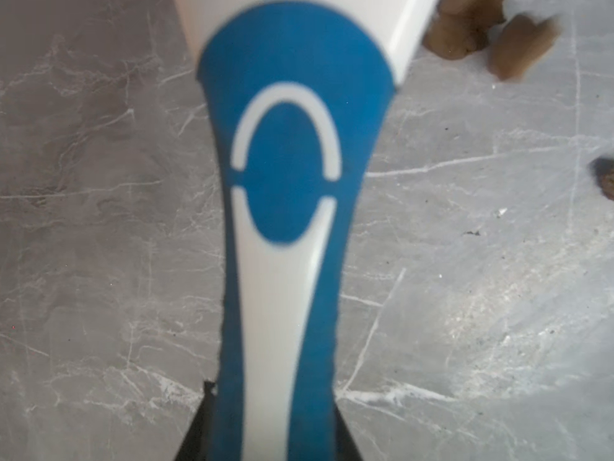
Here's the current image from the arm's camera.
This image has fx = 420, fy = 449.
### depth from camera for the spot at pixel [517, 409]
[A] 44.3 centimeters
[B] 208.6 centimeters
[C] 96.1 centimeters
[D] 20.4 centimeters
D

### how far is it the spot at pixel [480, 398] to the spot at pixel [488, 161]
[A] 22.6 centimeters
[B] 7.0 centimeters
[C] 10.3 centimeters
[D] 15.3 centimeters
C

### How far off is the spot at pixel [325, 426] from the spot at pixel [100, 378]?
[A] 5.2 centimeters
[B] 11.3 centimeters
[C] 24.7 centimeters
C

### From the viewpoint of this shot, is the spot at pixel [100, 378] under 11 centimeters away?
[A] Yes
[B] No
B

